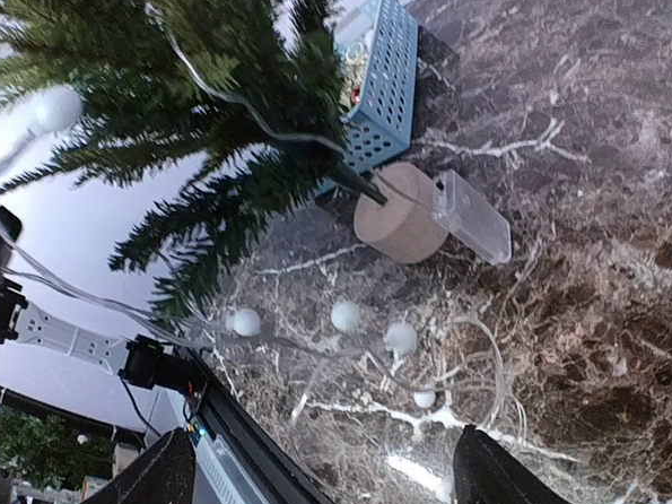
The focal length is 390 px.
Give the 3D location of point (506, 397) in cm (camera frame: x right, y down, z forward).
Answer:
(10.8, 9.1, 21.7)

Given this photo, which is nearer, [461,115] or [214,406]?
[461,115]

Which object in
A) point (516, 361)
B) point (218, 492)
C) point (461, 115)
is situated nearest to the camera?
point (516, 361)

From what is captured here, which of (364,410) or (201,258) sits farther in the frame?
(364,410)

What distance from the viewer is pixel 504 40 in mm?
347

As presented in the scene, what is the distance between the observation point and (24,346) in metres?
0.63

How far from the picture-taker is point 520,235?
25.8 cm

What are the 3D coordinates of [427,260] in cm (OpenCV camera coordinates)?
(7.8, 0.7, 32.5)

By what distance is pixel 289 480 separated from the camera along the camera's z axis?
1.104ft

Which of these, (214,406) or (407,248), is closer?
(407,248)

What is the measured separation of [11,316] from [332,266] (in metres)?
0.44

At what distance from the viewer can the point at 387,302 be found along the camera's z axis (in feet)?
1.13

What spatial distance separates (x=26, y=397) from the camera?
0.62 m

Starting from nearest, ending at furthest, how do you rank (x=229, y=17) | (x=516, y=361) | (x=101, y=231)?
1. (x=229, y=17)
2. (x=516, y=361)
3. (x=101, y=231)

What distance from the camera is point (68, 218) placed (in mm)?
696

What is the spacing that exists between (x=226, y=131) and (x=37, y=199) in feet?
2.44

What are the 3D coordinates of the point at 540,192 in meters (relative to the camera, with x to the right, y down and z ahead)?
(0.151, -0.044, 0.256)

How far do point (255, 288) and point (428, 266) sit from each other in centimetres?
33.5

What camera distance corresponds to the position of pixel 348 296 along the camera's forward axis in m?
0.39

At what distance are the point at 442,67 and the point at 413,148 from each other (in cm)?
12.1

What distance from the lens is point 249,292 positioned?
23.63 inches

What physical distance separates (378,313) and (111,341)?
1.441 ft

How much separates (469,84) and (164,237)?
332mm
